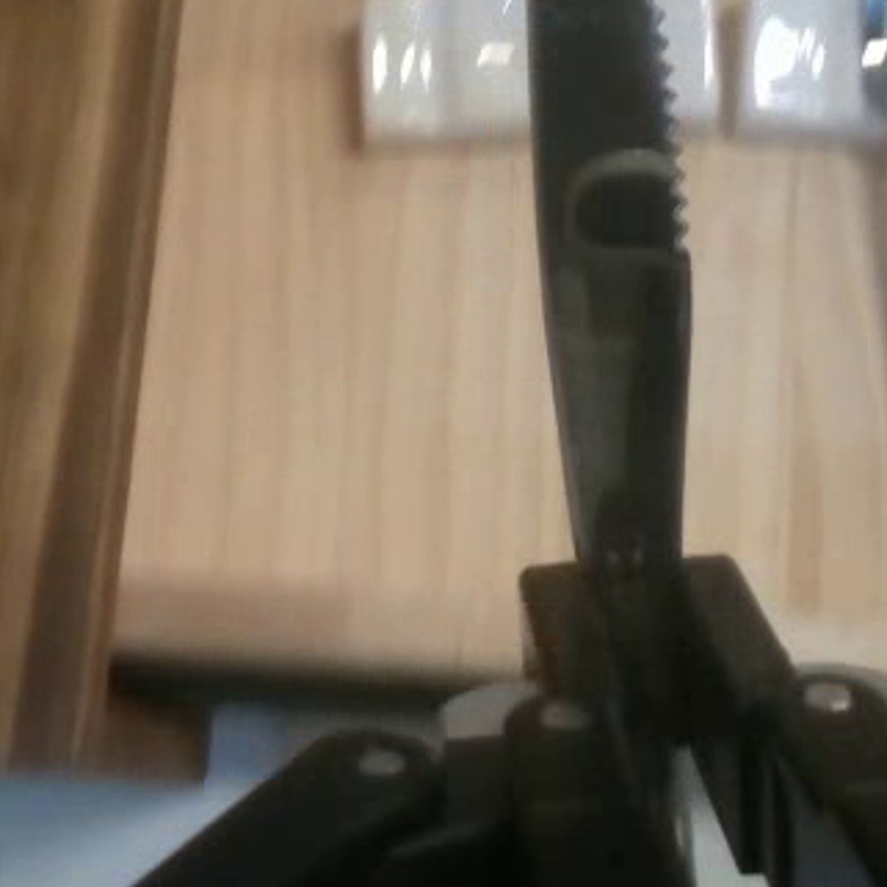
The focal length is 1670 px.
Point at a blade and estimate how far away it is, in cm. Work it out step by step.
Location: (598, 75)
Opposite edges: (535, 143), (676, 133)
Span in the image = sqrt((676 - 535)**2 + (143 - 133)**2) = 141 px
Actual span ~ 1.4 cm
Depth = focal length * actual span / span in the image = 1670 * 1.4 / 141 = 16.6 cm
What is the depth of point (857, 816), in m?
0.113
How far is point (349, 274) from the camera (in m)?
0.495
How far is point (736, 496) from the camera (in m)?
0.466
